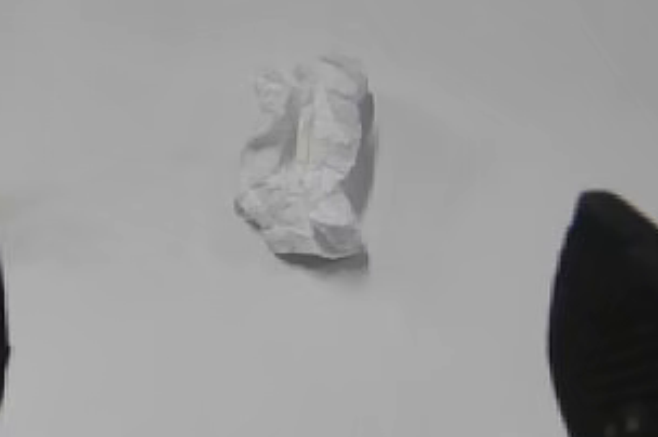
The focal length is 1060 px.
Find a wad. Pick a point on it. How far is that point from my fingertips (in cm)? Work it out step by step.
Where the fingertips would meet: pixel (286, 287), depth ≈ 12.1 cm
Wad: pixel (308, 156), depth ≈ 37.4 cm
Forward = object depth - fingertip depth = 37.4 - 12.1 = 25.3 cm
Right of the fingertips ≈ 0.5 cm
Down from the fingertips ≈ 0.7 cm
Distance = sqrt(forward^2 + right^2 + down^2) = sqrt(25.3^2 + 0.5^2 + 0.7^2) = 25.3 cm
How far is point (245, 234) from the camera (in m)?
0.36
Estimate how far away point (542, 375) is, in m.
0.33
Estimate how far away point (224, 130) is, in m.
0.38
